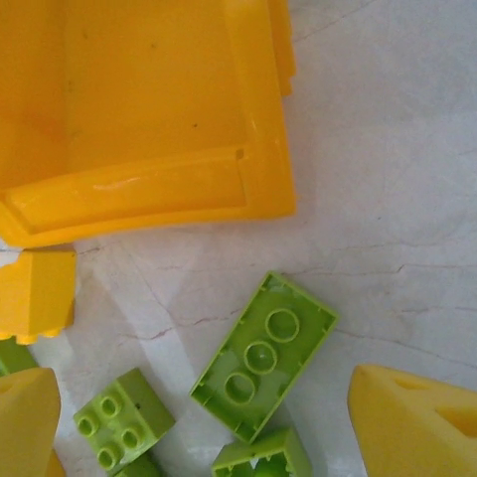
### To slide the upside-down green lego seen at (265, 353) away from the yellow lego seen at (28, 287), which way should I push it, right or left, from the camera's view?
Right.

### To push the upside-down green lego seen at (265, 353) closer to the yellow lego seen at (28, 287), which way in the camera image should the gripper shove it, right or left?
Left.

### Were the photo reflected across its vertical midline, where would the orange container seen at (131, 199) end up, left or right?
Right.

